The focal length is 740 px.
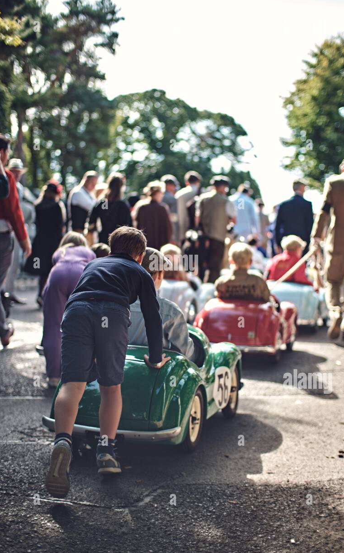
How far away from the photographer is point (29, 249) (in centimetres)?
787

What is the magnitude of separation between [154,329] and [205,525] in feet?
4.25

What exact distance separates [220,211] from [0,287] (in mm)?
5527

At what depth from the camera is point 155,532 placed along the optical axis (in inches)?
144

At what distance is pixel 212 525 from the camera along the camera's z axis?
12.4 feet

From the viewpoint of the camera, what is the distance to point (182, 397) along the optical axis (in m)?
4.80

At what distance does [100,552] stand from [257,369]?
516cm

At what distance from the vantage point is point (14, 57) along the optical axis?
793cm

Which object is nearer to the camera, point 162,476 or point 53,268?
point 162,476

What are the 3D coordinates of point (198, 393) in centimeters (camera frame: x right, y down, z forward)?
(18, 82, 515)

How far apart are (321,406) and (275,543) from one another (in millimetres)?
3132

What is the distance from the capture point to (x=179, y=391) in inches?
189

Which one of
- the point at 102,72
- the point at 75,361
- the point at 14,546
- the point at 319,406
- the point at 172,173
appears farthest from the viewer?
the point at 172,173

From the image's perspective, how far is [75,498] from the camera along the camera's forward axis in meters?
4.13

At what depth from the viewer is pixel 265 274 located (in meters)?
11.9

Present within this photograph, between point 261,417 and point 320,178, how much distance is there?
36.6m

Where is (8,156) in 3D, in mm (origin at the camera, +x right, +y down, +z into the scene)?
(-1733, -1276, 7835)

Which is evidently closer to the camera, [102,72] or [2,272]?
[2,272]

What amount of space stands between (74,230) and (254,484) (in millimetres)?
7057

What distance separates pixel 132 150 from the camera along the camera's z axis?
54.4 metres

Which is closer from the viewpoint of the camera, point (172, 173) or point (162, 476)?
point (162, 476)

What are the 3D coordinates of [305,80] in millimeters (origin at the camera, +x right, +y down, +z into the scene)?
(7749, -11346, 42800)

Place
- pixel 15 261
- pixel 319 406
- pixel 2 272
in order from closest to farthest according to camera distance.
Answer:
1. pixel 319 406
2. pixel 2 272
3. pixel 15 261
